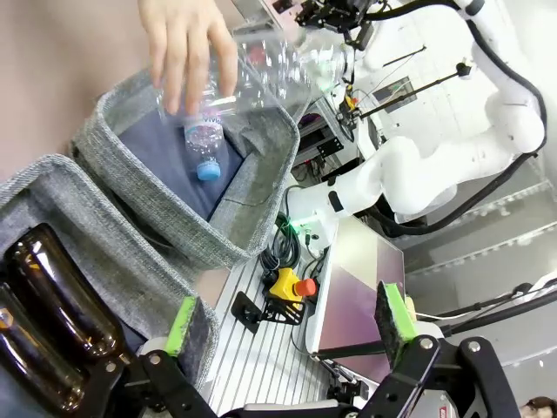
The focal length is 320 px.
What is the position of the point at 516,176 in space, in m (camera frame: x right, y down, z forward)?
(2.824, -0.446, 2.969)

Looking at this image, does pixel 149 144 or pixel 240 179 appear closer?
pixel 149 144

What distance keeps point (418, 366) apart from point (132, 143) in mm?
374

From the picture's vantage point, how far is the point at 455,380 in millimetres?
84

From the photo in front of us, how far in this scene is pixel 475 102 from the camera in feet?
9.258

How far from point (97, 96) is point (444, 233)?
11.704 ft

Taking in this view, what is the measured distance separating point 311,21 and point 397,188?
413 millimetres

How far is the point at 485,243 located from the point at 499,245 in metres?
0.174

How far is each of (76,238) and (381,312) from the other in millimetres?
271

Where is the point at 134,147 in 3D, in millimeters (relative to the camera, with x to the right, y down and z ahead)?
(-177, -81, 353)

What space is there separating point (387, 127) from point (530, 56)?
1.730 metres

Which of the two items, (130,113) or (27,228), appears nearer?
(27,228)

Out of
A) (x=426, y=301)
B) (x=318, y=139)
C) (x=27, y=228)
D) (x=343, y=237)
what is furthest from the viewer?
(x=426, y=301)

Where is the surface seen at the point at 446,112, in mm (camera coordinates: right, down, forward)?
(1852, -1118, 3025)

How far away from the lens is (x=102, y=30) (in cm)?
35.2

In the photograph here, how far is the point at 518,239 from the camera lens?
2497 mm

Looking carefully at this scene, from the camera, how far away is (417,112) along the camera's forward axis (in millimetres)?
3129

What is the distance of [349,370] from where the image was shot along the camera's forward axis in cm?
71.8

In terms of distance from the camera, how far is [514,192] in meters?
2.867

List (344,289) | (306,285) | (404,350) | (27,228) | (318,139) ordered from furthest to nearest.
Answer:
1. (318,139)
2. (344,289)
3. (306,285)
4. (27,228)
5. (404,350)

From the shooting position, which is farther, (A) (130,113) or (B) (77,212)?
(A) (130,113)

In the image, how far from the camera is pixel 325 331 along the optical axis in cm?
75.7

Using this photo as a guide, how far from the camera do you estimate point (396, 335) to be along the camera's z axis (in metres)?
0.104
